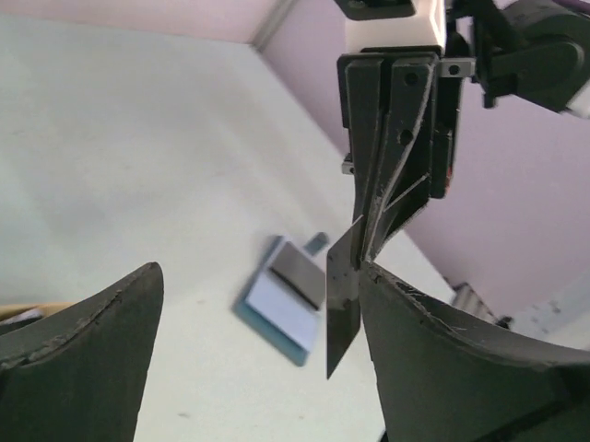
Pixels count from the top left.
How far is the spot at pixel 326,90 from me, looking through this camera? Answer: 90.6 centimeters
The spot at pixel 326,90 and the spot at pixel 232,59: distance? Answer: 22.8 centimeters
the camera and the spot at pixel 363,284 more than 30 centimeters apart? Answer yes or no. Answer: No
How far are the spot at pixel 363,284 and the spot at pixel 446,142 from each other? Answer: 15.4 centimeters
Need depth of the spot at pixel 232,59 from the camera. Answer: 79.9 centimeters
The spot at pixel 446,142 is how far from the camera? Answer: 25.9 centimeters
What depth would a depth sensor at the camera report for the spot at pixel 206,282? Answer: 44.2 centimeters
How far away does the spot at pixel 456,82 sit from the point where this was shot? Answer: 24.7 centimeters
